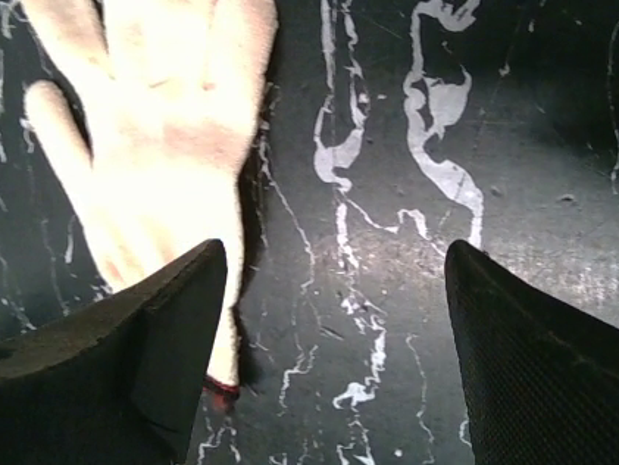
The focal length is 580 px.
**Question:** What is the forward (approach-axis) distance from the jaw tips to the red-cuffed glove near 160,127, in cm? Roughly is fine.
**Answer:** 9 cm.

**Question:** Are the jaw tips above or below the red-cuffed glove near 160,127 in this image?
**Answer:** Below.

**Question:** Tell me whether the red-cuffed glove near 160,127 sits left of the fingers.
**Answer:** Yes.

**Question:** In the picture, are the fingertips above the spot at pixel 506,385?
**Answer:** Yes.

